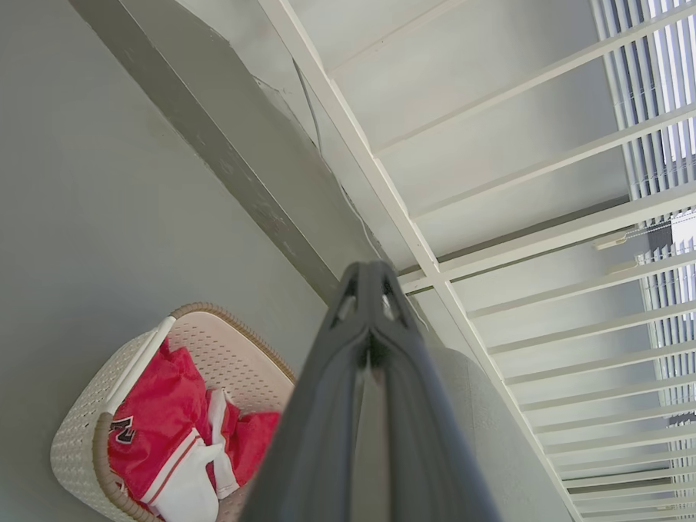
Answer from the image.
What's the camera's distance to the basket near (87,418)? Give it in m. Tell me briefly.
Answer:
The basket near (87,418) sits 0.345 m from the camera.
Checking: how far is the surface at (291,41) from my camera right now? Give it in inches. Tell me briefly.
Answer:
The surface at (291,41) sits 27.1 in from the camera.
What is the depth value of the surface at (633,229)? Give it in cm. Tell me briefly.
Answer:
The surface at (633,229) is at a depth of 91.5 cm.
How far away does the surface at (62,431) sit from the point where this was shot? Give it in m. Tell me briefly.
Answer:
The surface at (62,431) is at a depth of 0.384 m.
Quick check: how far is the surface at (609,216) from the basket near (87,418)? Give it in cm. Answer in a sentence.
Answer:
The direct distance between the surface at (609,216) and the basket near (87,418) works out to 102.6 cm.
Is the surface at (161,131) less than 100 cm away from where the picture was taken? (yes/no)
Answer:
yes
